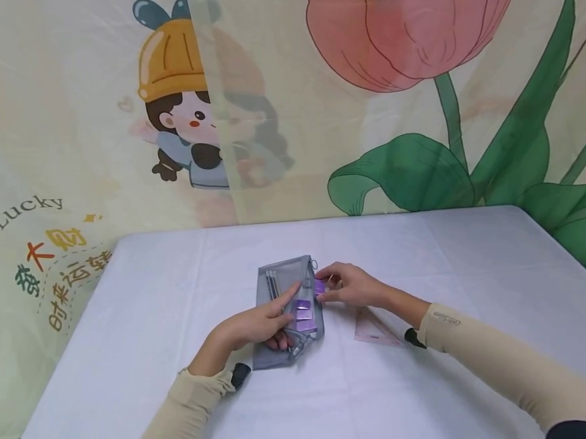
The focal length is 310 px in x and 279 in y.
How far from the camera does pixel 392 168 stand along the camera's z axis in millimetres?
642

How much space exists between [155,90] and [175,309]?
1.432ft

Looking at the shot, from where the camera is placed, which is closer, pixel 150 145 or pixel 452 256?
pixel 150 145

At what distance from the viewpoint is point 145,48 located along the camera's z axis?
477 millimetres

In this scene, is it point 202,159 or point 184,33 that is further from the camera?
point 202,159

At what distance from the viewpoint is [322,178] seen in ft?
2.162

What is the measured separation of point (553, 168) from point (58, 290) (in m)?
1.109

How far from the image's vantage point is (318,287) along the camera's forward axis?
1.932 ft

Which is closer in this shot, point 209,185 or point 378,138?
point 378,138

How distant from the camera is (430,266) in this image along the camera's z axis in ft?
2.113

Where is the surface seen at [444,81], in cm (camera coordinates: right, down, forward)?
(25.0, -25.4, 50.8)

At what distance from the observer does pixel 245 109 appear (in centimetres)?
52.5

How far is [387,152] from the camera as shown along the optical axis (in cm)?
60.9

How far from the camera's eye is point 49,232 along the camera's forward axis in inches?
25.48

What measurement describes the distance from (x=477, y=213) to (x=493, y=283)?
0.241 metres

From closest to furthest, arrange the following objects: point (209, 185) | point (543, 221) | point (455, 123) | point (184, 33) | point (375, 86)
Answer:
point (184, 33) < point (375, 86) < point (455, 123) < point (209, 185) < point (543, 221)

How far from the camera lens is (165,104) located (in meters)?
0.542

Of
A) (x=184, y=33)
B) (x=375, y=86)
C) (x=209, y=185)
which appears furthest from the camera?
(x=209, y=185)

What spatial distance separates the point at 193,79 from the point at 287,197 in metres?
0.321

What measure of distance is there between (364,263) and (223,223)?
34.9cm

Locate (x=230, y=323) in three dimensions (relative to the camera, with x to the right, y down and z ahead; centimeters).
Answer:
(-9.0, 16.6, 45.6)

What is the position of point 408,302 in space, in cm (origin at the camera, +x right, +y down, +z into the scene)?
(17.1, 13.6, 46.6)

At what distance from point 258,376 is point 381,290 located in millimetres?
243
